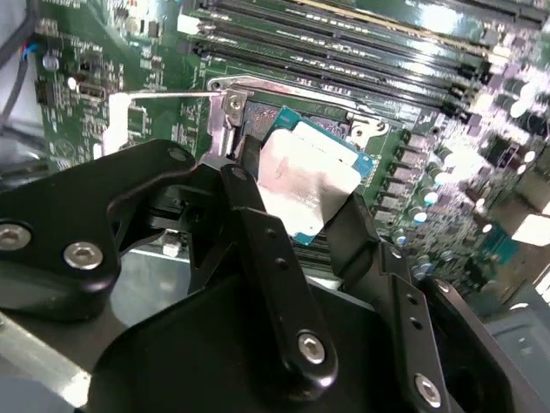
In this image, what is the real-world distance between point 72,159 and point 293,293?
0.647 feet

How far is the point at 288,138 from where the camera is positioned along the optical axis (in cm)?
13.6

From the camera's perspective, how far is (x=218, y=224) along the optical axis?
4.21 inches

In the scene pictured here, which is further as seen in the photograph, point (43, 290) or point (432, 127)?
point (432, 127)

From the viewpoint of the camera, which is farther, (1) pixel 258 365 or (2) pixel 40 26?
(2) pixel 40 26

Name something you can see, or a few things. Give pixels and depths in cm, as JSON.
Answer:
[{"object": "cpu", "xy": [305, 179], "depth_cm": 14.5}]

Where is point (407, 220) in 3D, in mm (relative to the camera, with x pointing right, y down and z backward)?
(89, 9, -231)

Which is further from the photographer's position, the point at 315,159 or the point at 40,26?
the point at 40,26

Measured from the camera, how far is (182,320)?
0.208 feet

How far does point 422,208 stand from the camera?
225mm

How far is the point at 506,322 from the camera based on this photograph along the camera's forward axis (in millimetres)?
207

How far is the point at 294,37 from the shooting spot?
6.71 inches

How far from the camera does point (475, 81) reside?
0.564ft

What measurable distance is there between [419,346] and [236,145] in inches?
5.92

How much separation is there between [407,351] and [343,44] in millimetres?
150

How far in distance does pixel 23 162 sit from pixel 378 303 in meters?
0.24

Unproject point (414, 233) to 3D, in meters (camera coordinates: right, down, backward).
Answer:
(0.096, 0.018, -0.236)

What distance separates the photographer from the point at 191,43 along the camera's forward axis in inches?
6.25
